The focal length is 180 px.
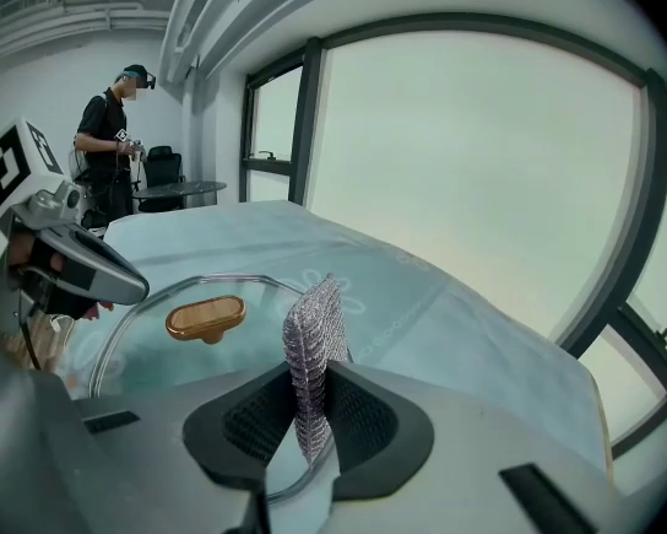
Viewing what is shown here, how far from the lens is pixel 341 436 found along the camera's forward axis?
8.1 cm

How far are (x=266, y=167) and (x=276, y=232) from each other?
129.4 cm

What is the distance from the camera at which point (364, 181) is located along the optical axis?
3.121ft

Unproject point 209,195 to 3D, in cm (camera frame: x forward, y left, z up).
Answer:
(176.5, 141.8, 83.9)

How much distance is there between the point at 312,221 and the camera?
650 millimetres

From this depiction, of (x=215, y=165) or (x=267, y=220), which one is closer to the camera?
(x=267, y=220)

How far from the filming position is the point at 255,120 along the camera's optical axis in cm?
142.1

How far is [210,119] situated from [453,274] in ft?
8.10

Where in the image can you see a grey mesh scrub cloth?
(314, 333)

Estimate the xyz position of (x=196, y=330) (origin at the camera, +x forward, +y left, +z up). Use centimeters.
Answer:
(12.3, 11.2, -5.4)

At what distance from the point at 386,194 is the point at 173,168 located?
265.4cm

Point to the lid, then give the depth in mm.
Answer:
(151, 340), 152 mm

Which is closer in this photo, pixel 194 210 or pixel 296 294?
pixel 296 294

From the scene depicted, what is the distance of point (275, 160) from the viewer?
134.8 cm

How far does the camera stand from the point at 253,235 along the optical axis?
0.46 m

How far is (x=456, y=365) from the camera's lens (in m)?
0.23

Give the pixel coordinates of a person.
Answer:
(114, 130)

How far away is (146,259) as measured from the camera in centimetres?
27.0

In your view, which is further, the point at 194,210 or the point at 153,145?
the point at 153,145
